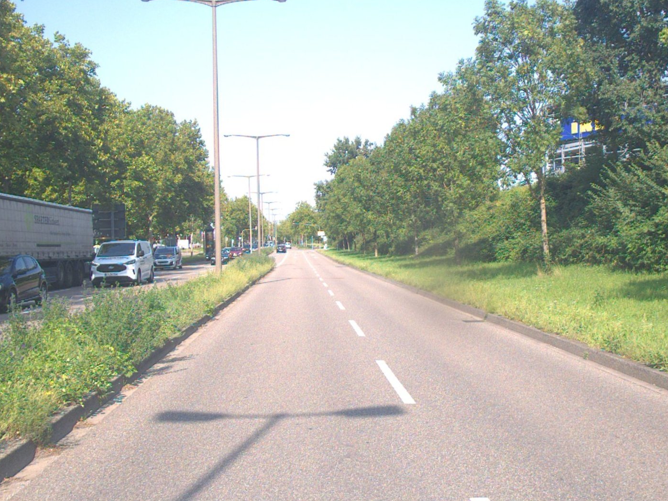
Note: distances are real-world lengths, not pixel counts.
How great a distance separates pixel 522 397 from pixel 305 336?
6.23 m

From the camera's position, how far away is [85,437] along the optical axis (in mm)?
6439

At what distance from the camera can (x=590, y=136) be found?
115 feet

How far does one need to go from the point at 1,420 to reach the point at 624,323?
9264mm

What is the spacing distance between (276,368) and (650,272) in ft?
51.3

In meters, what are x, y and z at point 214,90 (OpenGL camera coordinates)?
(-4.30, 5.52, -28.02)

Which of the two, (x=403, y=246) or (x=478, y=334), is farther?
(x=403, y=246)

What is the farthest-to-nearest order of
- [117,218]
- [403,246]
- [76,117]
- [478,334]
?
[403,246] > [117,218] > [76,117] > [478,334]

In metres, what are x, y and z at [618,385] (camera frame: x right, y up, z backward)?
(3.35, -1.51, -8.99)

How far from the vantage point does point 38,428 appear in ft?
19.0

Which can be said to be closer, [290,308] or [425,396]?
[425,396]

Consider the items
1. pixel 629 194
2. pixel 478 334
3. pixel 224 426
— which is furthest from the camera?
pixel 629 194

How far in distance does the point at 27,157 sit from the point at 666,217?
2916 cm

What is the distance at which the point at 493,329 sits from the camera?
1488 centimetres

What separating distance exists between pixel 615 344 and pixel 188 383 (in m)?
5.76

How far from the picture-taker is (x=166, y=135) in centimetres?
7764

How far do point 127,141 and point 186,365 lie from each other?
151ft

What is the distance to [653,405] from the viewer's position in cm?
774

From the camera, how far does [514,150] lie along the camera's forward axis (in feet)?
85.4

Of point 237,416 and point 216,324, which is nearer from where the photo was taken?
point 237,416

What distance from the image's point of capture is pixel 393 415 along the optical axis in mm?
7282

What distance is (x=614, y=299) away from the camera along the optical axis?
17.1m

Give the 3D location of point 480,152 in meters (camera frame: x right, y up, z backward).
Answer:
(4.81, 3.05, -25.13)
